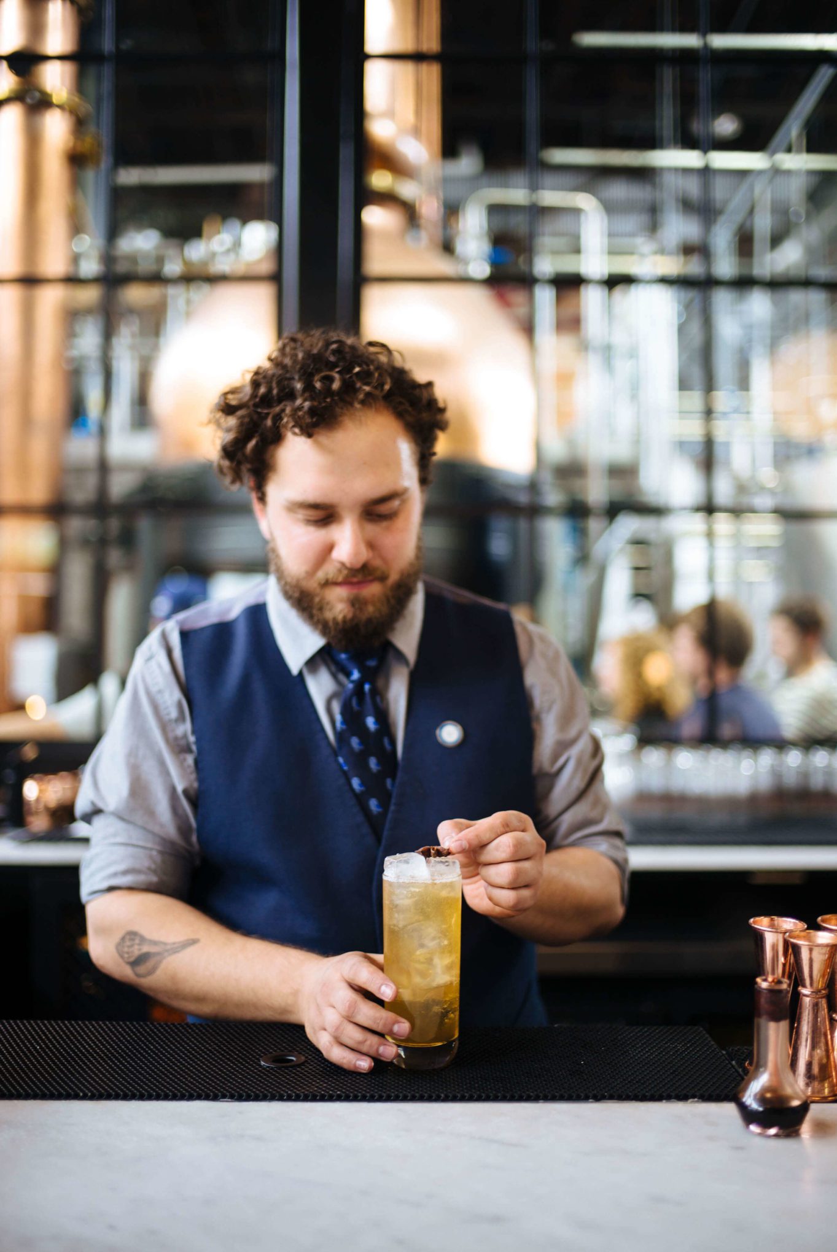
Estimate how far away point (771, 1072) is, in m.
0.826
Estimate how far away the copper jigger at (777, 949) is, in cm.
88.2
